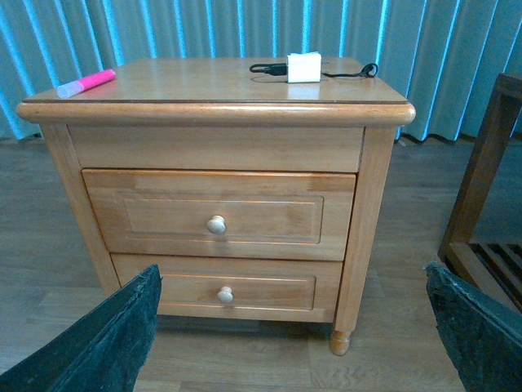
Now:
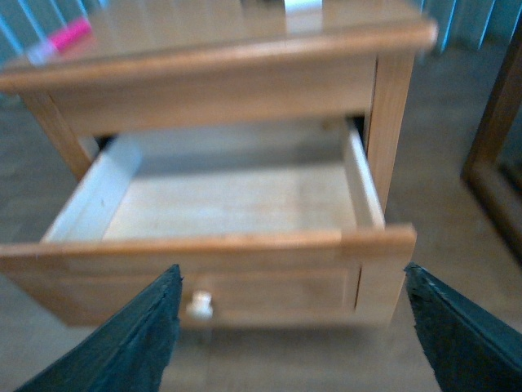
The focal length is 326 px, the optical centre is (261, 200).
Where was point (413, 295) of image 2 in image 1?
on the gripper
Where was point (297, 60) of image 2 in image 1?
[296, 119]
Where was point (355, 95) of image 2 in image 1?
[344, 157]
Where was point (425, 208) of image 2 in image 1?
[404, 280]
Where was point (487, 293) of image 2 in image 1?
hidden
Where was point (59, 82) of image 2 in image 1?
[80, 113]
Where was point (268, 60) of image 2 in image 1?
[271, 116]
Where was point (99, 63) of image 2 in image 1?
[120, 102]
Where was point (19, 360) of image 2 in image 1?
out of view
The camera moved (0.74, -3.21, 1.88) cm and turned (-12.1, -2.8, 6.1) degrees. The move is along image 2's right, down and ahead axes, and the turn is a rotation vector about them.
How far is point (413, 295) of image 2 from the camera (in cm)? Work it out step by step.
Same point in image 1: it moves with the camera, so can't triangulate
Depth ≈ 9.6 cm
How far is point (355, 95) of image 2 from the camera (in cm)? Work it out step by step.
Same point in image 1: (344, 157)
Lens distortion: small
Without the rotation = (344, 157) rotated by (12.1, 2.8, -6.1) degrees = (357, 72)
Shift in y = 72 - 95 = -23 px
Pixels from centre = 72 - 200 = -128 px
Depth = (focal length * move down - pixels from centre * move ahead) / shift = (326 * (-3.21) - (-128) * 1.88) / (-23) = (-1046.46 - (-240.64)) / (-23) = -805.82 / (-23) = 35.0 cm
